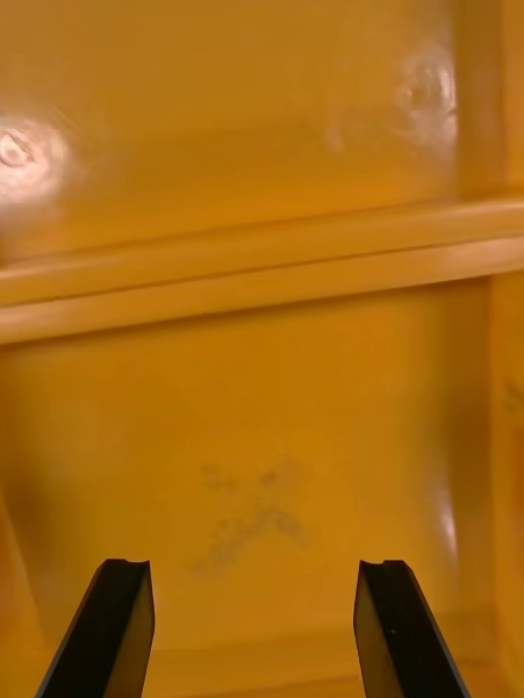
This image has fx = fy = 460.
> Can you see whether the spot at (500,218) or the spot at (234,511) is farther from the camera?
The spot at (234,511).
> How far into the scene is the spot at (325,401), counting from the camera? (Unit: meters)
Approximately 0.268 m.
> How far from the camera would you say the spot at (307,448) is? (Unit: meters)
Approximately 0.273 m.
